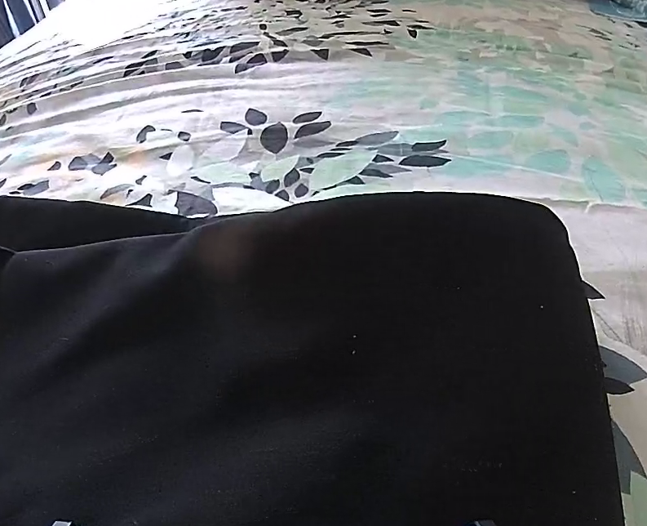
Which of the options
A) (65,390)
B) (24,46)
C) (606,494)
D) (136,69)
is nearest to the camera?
(606,494)

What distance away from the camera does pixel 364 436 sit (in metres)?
0.130

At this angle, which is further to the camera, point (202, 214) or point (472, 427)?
point (202, 214)

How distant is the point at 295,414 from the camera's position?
5.36 inches

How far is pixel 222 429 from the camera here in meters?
0.134

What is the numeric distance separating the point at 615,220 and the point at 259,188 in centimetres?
20.5

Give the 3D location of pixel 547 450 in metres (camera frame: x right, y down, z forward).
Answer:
(0.064, 0.048, 0.123)

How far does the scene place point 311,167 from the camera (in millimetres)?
312

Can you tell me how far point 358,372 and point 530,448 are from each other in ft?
0.180

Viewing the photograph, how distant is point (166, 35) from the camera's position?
69.4 centimetres

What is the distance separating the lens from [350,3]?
2.507 feet

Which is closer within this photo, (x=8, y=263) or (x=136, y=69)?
(x=8, y=263)

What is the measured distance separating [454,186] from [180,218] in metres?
0.151

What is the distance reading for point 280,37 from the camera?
2.001 feet

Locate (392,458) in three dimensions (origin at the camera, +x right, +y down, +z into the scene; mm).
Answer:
(19, 51, 125)

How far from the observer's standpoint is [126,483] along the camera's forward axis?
12.3 cm

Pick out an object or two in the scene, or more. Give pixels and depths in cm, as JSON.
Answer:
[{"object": "floral cover", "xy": [345, 99], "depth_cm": 40.7}, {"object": "folded pants", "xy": [263, 401], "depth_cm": 14.0}]

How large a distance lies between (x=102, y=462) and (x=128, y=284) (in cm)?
6.9
